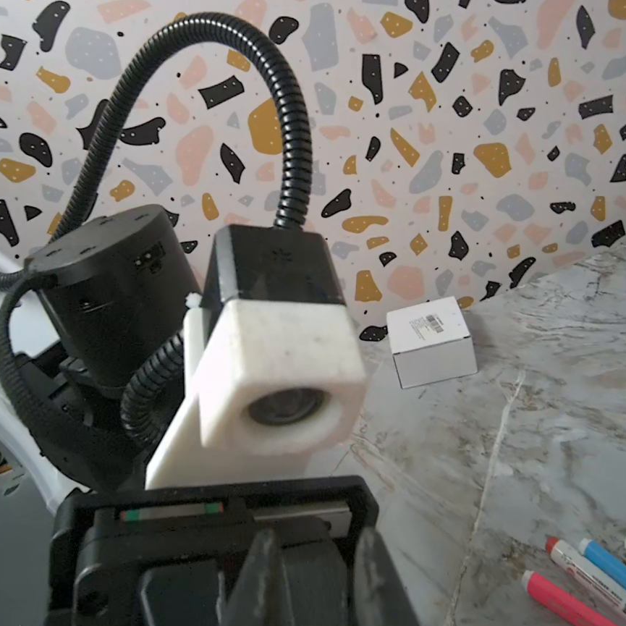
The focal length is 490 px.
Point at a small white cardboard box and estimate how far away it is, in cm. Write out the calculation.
Position in the image: (431, 341)
Edge pixels: (391, 350), (469, 333)
Span in pixels = √((469 − 391)² + (350 − 333)²) = 80 px
Real span ≈ 9.0 cm
Distance from the camera = focal length × real span / span in pixels = 490 × 9.0 / 80 = 55.1 cm
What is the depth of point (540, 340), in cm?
58.3
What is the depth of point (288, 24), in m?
0.59
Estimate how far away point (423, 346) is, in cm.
56.1
